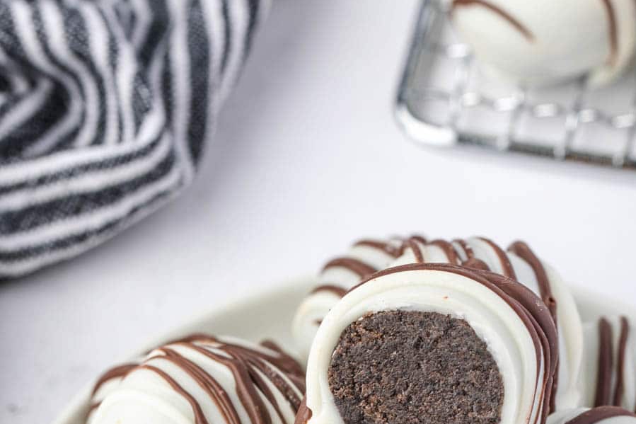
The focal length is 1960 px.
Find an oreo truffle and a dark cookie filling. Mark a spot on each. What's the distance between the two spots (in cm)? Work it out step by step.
Oreo truffle: pixel (434, 377), depth ≈ 29.6 cm
Dark cookie filling: pixel (415, 386), depth ≈ 29.6 cm
Difference across the image ≈ 0.3 cm
Depth difference = 29.6 − 29.6 = 0.0 cm
Straight-line distance = √(difference across the image² + depth difference²) = √(0.3² + 0.0²) = 0.3 cm
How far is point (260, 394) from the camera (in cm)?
32.6
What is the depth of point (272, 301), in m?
0.375
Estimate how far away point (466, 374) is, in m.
0.295
